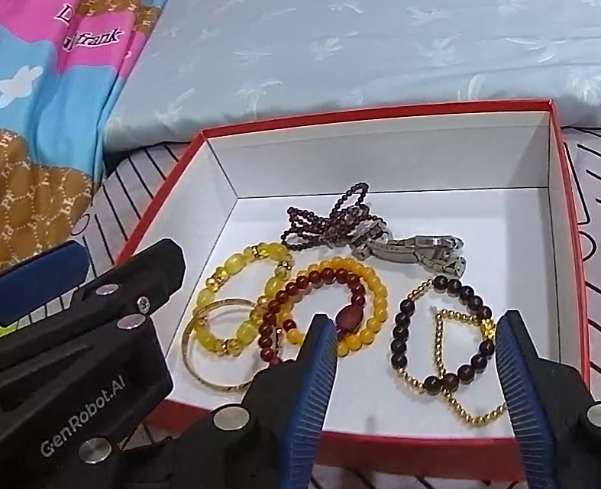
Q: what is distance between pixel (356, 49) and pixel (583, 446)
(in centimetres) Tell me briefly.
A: Around 38.0 cm, point to point.
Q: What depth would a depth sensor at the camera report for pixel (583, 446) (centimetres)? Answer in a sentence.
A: It's about 6.6 cm away.
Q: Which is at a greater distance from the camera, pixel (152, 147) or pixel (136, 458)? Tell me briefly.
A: pixel (152, 147)
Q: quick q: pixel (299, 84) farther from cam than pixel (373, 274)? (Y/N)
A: Y
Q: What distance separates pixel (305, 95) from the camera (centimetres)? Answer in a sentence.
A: It's roughly 35.6 cm from the lens.
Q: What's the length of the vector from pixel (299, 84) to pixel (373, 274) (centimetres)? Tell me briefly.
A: Close to 18.7 cm.
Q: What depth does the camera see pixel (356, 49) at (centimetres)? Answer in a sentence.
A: The camera is 38.5 cm from pixel (356, 49).
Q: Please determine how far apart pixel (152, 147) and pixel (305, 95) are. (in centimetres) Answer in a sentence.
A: I'd say 18.7 cm.
